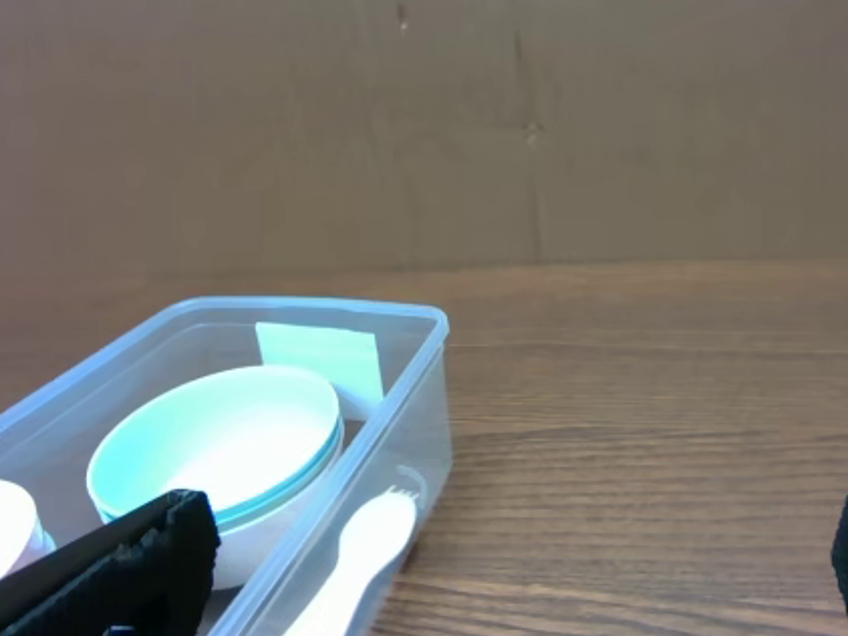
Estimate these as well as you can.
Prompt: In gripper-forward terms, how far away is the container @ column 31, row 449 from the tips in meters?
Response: about 0.174 meters

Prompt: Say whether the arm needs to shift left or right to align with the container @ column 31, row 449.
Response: left

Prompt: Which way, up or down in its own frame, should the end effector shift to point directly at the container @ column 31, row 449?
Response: down

